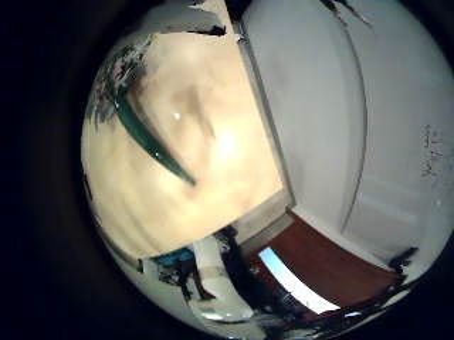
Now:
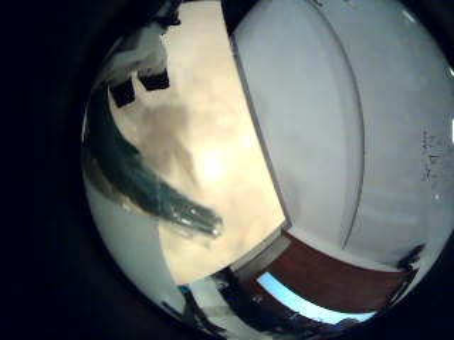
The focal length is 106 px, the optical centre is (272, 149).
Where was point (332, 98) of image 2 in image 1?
[338, 84]
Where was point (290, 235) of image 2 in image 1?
[293, 214]
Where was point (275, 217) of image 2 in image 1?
[277, 183]
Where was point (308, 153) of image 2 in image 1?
[314, 136]
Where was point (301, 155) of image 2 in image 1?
[307, 137]
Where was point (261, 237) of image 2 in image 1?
[261, 200]
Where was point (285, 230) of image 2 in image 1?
[290, 208]
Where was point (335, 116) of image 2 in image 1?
[340, 102]
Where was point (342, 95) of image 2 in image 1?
[347, 82]
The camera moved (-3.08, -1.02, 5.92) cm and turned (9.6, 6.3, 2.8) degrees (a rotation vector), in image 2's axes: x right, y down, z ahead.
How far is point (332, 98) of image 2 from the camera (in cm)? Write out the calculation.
In image 1: (338, 84)
Lens distortion: too large to triangulate
Estimated depth ≈ 44.4 cm
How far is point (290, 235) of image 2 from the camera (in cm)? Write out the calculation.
In image 1: (293, 214)
Lens distortion: too large to triangulate
Estimated depth ≈ 114.0 cm
